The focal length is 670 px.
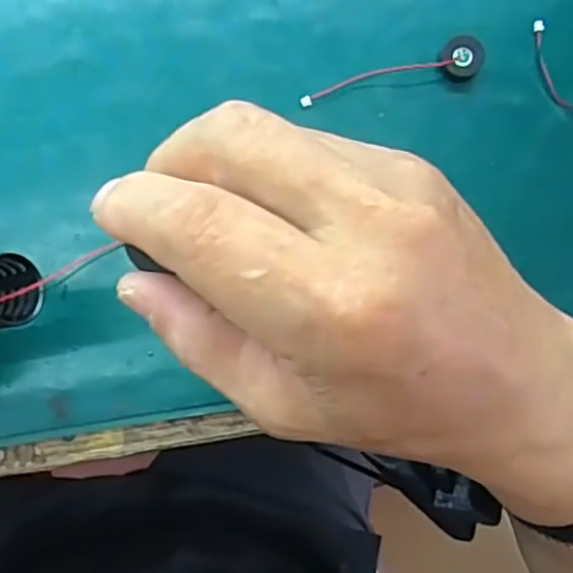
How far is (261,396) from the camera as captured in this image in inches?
7.16

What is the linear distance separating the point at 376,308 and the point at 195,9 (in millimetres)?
226

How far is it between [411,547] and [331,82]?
2.491 feet

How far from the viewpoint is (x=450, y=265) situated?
160 mm

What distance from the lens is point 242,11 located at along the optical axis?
31.8 centimetres

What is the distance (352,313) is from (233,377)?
0.05 meters

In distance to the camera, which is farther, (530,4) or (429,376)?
(530,4)

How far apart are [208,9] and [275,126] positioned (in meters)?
0.18

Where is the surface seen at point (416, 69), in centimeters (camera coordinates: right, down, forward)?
(6.5, -10.8, 32.7)

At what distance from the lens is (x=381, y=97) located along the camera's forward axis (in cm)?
32.5

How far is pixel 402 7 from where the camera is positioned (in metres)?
0.33

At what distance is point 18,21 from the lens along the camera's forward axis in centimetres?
30.9

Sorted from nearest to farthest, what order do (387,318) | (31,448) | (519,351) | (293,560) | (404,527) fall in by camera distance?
(387,318) < (519,351) < (31,448) < (293,560) < (404,527)

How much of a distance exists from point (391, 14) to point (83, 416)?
0.24m

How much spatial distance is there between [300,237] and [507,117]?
22.5 cm

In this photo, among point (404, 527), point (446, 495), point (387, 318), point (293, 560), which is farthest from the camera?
point (404, 527)

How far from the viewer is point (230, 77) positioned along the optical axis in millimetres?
316

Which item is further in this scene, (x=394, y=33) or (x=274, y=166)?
(x=394, y=33)

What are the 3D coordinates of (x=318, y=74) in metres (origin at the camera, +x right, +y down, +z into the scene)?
(0.016, -0.103, 0.321)

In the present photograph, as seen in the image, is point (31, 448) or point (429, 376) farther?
point (31, 448)

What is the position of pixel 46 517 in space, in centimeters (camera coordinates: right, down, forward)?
(-17.1, 16.6, 49.2)

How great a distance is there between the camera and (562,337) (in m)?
0.20

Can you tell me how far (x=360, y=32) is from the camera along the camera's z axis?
32.4 centimetres
